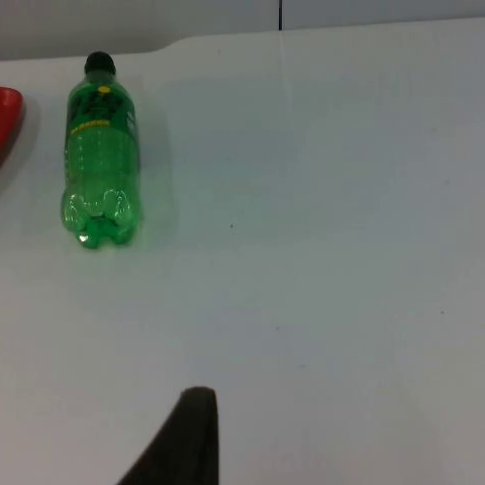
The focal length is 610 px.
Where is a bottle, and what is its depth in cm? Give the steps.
Pixel: (100, 204)
Edges: (65, 150), (136, 150)
Span in the image = 136 - 65 = 71 px
True span ≈ 6.0 cm
Distance = focal length * true span / span in the image = 610 * 6.0 / 71 = 51.5 cm
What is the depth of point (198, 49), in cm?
71.1
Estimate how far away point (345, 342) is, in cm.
44.8
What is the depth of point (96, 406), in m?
0.42
